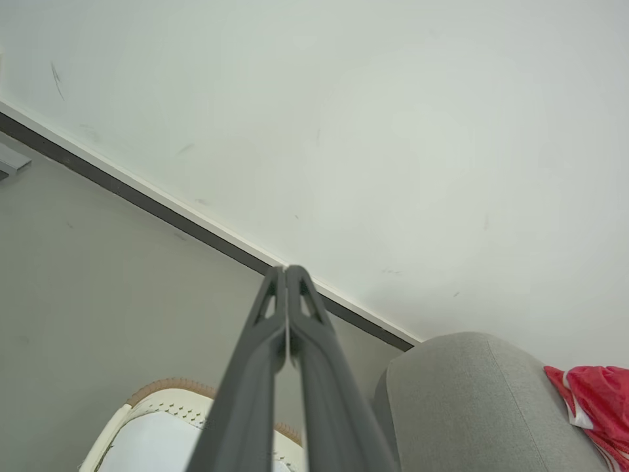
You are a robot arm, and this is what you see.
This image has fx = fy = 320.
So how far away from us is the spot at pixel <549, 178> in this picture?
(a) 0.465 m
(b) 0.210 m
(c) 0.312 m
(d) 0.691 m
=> d
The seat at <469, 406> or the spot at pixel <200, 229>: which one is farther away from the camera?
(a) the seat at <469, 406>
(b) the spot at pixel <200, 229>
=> b
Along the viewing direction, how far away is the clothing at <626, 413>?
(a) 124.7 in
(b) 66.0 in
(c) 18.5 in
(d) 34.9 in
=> c
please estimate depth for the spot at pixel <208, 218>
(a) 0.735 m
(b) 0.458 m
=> a
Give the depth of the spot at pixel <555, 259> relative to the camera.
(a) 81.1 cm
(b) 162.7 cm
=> a
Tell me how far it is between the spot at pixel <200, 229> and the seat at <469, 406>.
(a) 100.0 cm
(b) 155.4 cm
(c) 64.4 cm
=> c
